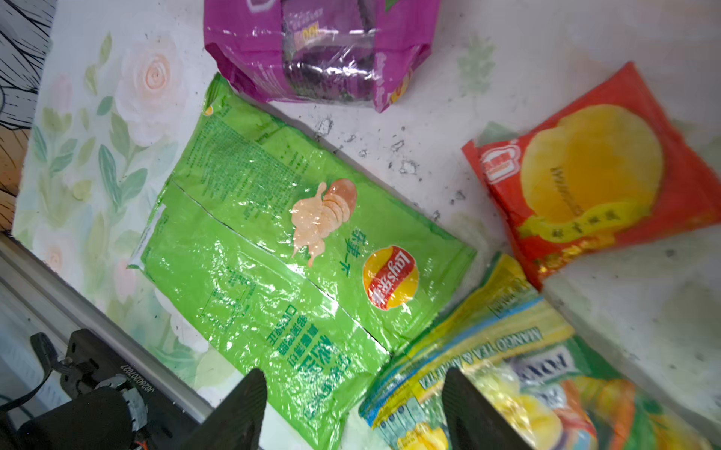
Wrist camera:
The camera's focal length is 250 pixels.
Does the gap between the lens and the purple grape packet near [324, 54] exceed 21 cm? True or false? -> false
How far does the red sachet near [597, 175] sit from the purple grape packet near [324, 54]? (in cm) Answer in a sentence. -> Between the purple grape packet near [324, 54] and the red sachet near [597, 175], the distance is 14.8 cm.
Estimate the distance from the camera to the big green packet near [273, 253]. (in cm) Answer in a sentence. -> The range from the camera to the big green packet near [273, 253] is 18.9 cm.
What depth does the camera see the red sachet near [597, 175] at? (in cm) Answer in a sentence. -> The z-distance from the camera to the red sachet near [597, 175] is 12.3 cm.
